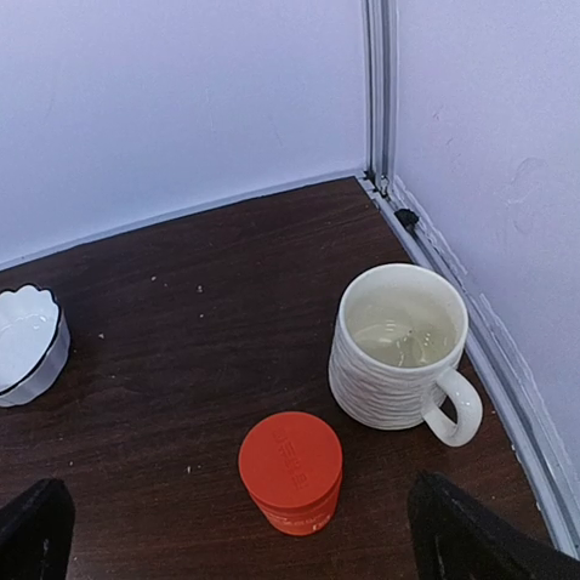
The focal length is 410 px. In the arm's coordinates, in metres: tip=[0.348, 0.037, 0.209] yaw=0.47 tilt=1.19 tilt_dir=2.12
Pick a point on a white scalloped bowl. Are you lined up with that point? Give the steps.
White scalloped bowl: pixel (11, 356)
Going straight down, the gripper lands at: (296, 566)
Offset right in the image ≈ -0.284 m
Offset up in the image ≈ 0.197 m
Image right, in the arm's axes = (cos(yaw), sin(yaw)) = (cos(0.47), sin(0.47)) = (0.892, 0.453)
Image up, in the arm's axes = (-sin(yaw), cos(yaw)) = (-0.453, 0.892)
Move = offset right × image right + offset up × image up = -0.284 × (0.892, 0.453) + 0.197 × (-0.453, 0.892) = (-0.343, 0.047) m
Target = tip + move = (0.348, 0.037) + (-0.343, 0.047) = (0.005, 0.084) m
Distance to move = √((-0.343)² + 0.047²) = 0.346 m
Lined up (within 0.02 m)? 0.346 ≥ 0.02, so no
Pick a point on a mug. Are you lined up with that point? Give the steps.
Mug: pixel (402, 322)
Going straight down, the gripper lands at: (296, 566)
Offset right in the image ≈ 0.105 m
Offset up in the image ≈ 0.178 m
Image right, in the arm's axes = (cos(yaw), sin(yaw)) = (cos(0.47), sin(0.47)) = (0.892, 0.453)
Image up, in the arm's axes = (-sin(yaw), cos(yaw)) = (-0.453, 0.892)
Move = offset right × image right + offset up × image up = 0.105 × (0.892, 0.453) + 0.178 × (-0.453, 0.892) = (0.013, 0.206) m
Target = tip + move = (0.348, 0.037) + (0.013, 0.206) = (0.361, 0.243) m
Distance to move = √(0.013² + 0.206²) = 0.206 m
Lined up (within 0.02 m)? 0.206 ≥ 0.02, so no
